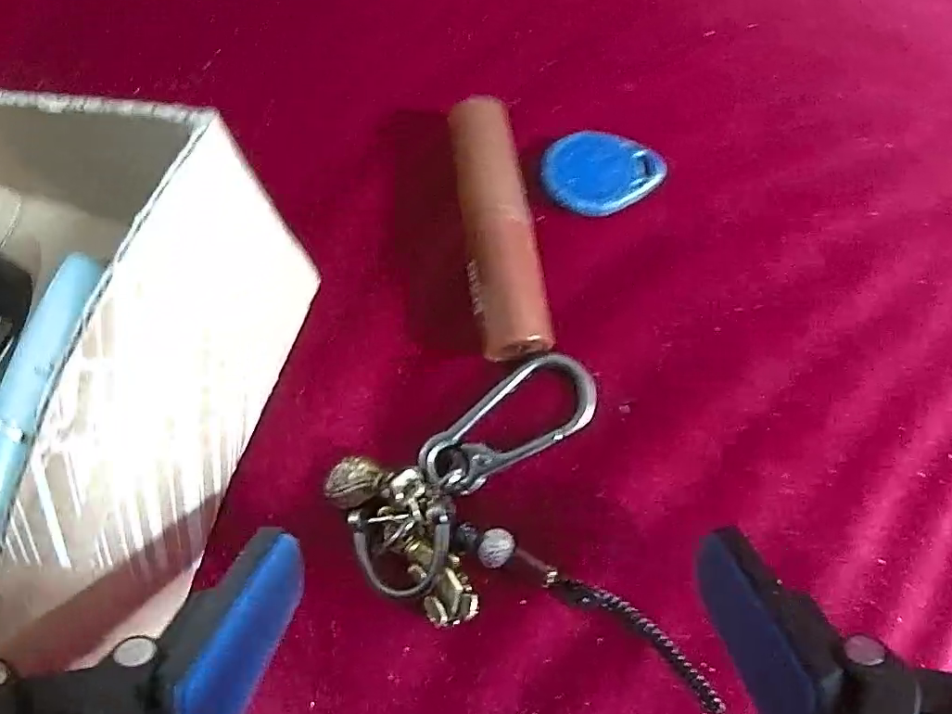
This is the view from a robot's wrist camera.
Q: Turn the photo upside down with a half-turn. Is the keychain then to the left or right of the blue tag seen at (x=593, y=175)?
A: right
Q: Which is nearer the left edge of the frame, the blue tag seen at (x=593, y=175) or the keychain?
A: the keychain
